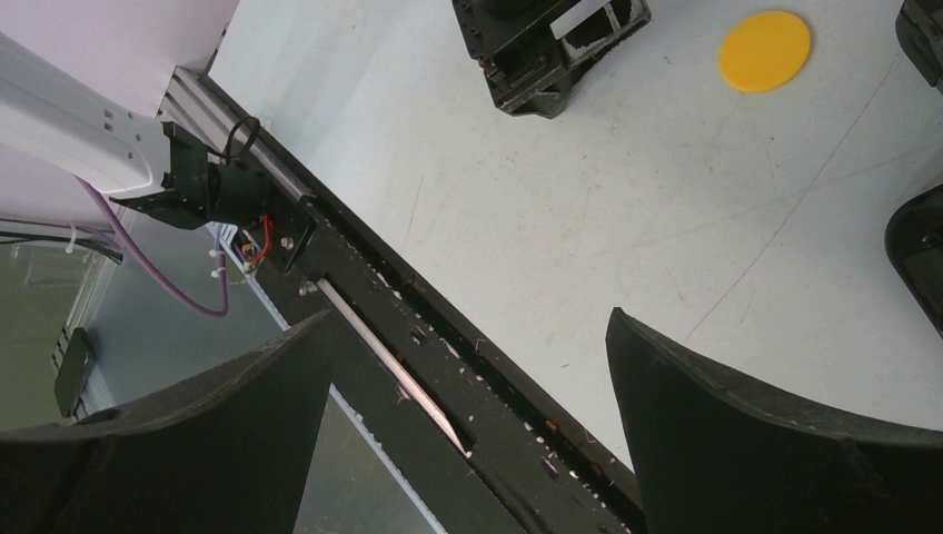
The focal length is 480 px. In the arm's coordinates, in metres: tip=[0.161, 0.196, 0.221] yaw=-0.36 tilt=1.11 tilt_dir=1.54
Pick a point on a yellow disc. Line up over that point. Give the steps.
Yellow disc: pixel (764, 47)
Where the gripper would land: (639, 322)
Gap right in the image ≈ 0.085 m
Gap up in the image ≈ 0.170 m
Image right, in the arm's axes = (cos(yaw), sin(yaw)) = (cos(-0.36), sin(-0.36)) = (0.936, -0.352)
Image up, in the arm's axes = (-sin(yaw), cos(yaw)) = (0.352, 0.936)
Move = gap right · image right + gap up · image up = 0.085 · (0.936, -0.352) + 0.170 · (0.352, 0.936) = (0.139, 0.129) m
New position = tip + move = (0.161, 0.196) + (0.139, 0.129) = (0.300, 0.325) m
Length of the move = √(0.139² + 0.129²) = 0.190 m
Lined up before moving (within 0.02 m)? 0.190 ≥ 0.02, so no
